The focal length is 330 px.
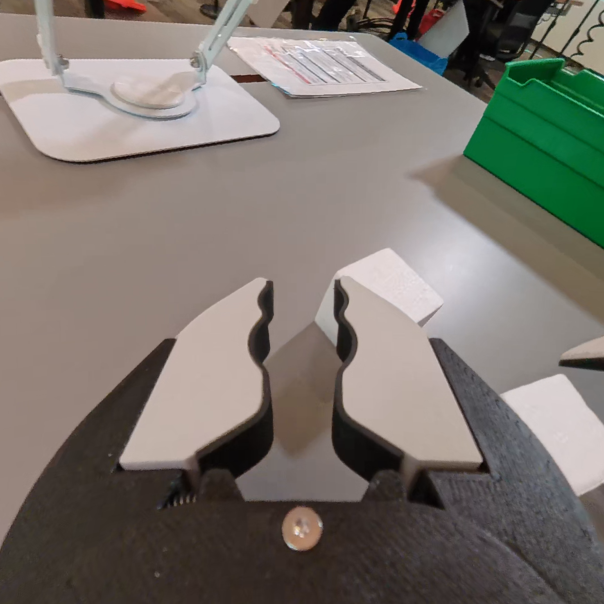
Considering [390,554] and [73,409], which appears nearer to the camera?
[390,554]

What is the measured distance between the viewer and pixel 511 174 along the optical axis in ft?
1.34

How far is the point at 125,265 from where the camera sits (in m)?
0.21

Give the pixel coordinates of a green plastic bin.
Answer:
[595,174]

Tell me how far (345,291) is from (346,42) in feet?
2.28

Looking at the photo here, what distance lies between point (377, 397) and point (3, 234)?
9.68 inches

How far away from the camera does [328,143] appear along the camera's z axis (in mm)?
372

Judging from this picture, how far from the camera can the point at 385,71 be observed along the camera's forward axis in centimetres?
57.2

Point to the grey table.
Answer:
(170,251)

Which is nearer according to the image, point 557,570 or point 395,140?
point 557,570

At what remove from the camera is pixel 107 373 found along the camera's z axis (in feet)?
0.56

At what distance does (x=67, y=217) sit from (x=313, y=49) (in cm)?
51.9

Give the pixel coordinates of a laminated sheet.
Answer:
(323, 68)

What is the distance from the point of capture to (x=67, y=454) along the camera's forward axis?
2.55 inches

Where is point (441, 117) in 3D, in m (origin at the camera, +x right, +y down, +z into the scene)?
(0.217, -0.284, 0.508)

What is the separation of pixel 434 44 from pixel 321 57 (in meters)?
2.94

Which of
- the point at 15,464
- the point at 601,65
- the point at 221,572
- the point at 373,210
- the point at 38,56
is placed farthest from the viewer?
the point at 601,65

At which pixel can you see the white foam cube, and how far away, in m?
[395,285], 0.187 m

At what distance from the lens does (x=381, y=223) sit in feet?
1.00

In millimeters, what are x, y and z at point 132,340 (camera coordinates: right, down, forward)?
(-93, 22, 184)

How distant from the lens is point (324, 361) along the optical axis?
20.4 centimetres
